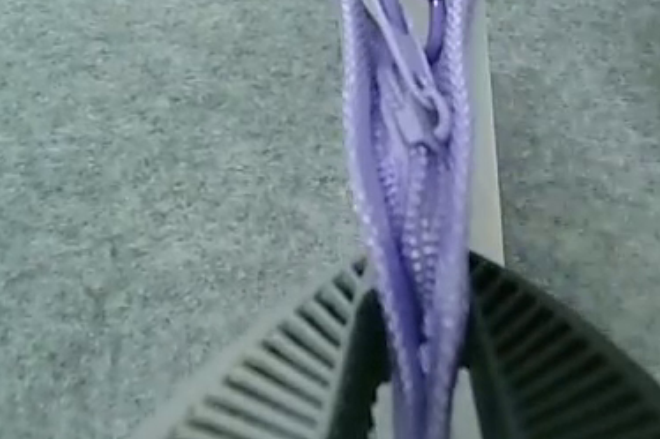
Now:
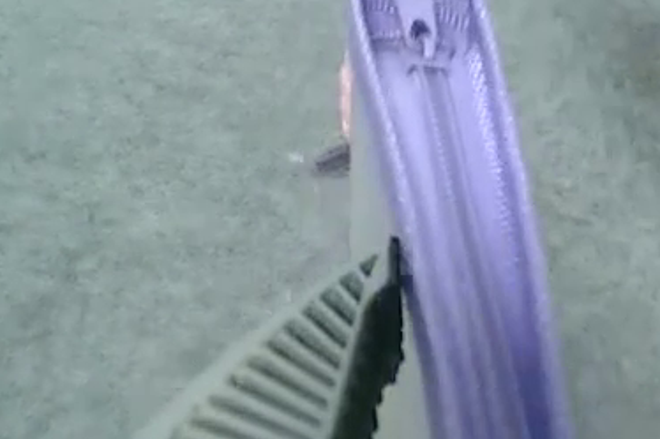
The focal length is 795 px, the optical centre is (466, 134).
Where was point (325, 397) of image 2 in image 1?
on the gripper
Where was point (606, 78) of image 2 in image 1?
[652, 34]
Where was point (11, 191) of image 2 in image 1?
[31, 231]
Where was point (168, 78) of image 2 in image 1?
[182, 88]
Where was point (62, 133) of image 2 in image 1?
[77, 162]
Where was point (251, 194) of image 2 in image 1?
[278, 209]
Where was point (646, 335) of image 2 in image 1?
out of view
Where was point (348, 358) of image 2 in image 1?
on the gripper
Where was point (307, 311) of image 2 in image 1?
on the gripper
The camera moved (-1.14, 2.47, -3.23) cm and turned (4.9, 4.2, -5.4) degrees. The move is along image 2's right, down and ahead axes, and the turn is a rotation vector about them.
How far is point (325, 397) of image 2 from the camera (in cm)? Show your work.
In image 1: it moves with the camera, so can't triangulate
Depth ≈ 9.4 cm
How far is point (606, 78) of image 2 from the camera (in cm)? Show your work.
In image 1: (652, 34)
Lens distortion: small
Without the rotation = (652, 34) rotated by (-4.9, -4.2, 5.4) degrees = (596, 118)
Shift in y = 118 - 78 = 40 px
Pixels from centre = 118 - 134 = -16 px
Depth = (focal length · move down - pixels from centre · move ahead) / shift = (795 · 2.47 - (-16) · (-3.23)) / 40 = (1963.65 - 51.68) / 40 = 1911.97 / 40 = 47.8 cm
